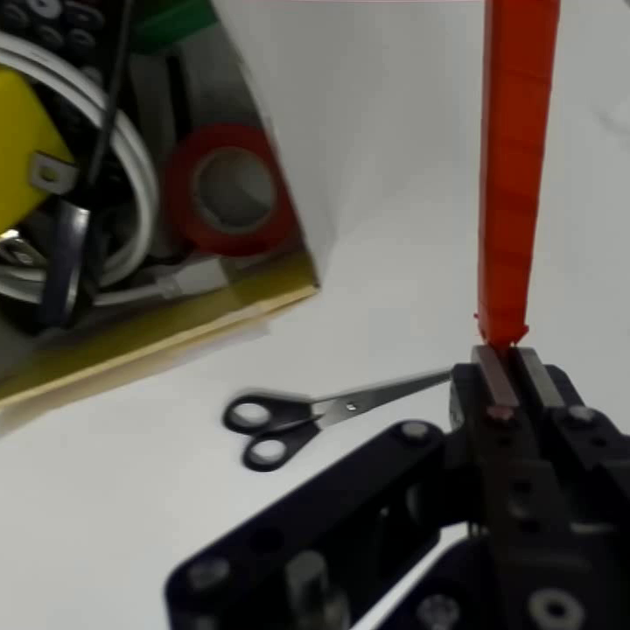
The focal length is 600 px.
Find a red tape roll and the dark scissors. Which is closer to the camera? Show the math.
Red tape roll: at (246, 241), depth ≈ 30.4 cm
Dark scissors: at (277, 418), depth ≈ 36.2 cm
Depths: 30.4 < 36.2
Answer: red tape roll
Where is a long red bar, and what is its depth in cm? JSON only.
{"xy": [507, 119], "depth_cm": 13.5}
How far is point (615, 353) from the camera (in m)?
0.357
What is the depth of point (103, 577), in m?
0.401
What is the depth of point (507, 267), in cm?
15.3
